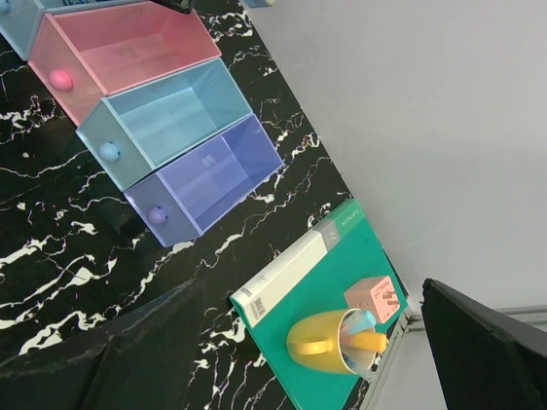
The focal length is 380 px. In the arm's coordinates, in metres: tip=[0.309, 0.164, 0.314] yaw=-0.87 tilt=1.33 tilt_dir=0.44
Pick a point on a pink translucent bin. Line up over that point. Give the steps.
Pink translucent bin: pixel (91, 54)
Where the gripper would land: (74, 338)
Gap right in the picture ≈ -0.044 m (measured in the arm's xy plane; from this camera angle, the point appears right of the landing spot)
Gap up in the picture ≈ 0.294 m
Picture right, in the arm's axes = (cos(yaw), sin(yaw)) = (cos(-0.87), sin(-0.87)) = (0.645, -0.764)
Picture up, in the arm's axes = (-sin(yaw), cos(yaw)) = (0.764, 0.645)
Move = gap right · picture right + gap up · picture up = -0.044 · (0.645, -0.764) + 0.294 · (0.764, 0.645) = (0.196, 0.223) m
Target = tip + move = (0.309, 0.164) + (0.196, 0.223) = (0.505, 0.387) m
Length of the move = √(0.196² + 0.223²) = 0.297 m
Lined up before moving (within 0.02 m)? 0.297 ≥ 0.02, so no
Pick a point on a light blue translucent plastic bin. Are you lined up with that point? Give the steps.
Light blue translucent plastic bin: pixel (141, 127)
Where the gripper would land: (74, 338)
Gap right in the picture ≈ 0.021 m
Gap up in the picture ≈ 0.234 m
Picture right, in the arm's axes = (cos(yaw), sin(yaw)) = (cos(-0.87), sin(-0.87)) = (0.645, -0.764)
Picture up, in the arm's axes = (-sin(yaw), cos(yaw)) = (0.764, 0.645)
Move = gap right · picture right + gap up · picture up = 0.021 · (0.645, -0.764) + 0.234 · (0.764, 0.645) = (0.192, 0.135) m
Target = tip + move = (0.309, 0.164) + (0.192, 0.135) = (0.501, 0.299) m
Length of the move = √(0.192² + 0.135²) = 0.235 m
Lined up (within 0.02 m)? 0.235 ≥ 0.02, so no
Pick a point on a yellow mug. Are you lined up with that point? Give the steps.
Yellow mug: pixel (314, 348)
Where the gripper would land: (74, 338)
Gap right in the picture ≈ 0.223 m
Gap up in the picture ≈ -0.001 m
Picture right, in the arm's axes = (cos(yaw), sin(yaw)) = (cos(-0.87), sin(-0.87)) = (0.645, -0.764)
Picture up, in the arm's axes = (-sin(yaw), cos(yaw)) = (0.764, 0.645)
Move = gap right · picture right + gap up · picture up = 0.223 · (0.645, -0.764) + (-0.001) · (0.764, 0.645) = (0.143, -0.171) m
Target = tip + move = (0.309, 0.164) + (0.143, -0.171) = (0.452, -0.007) m
Length of the move = √(0.143² + (-0.171)²) = 0.223 m
Lined up (within 0.02 m)? 0.223 ≥ 0.02, so no
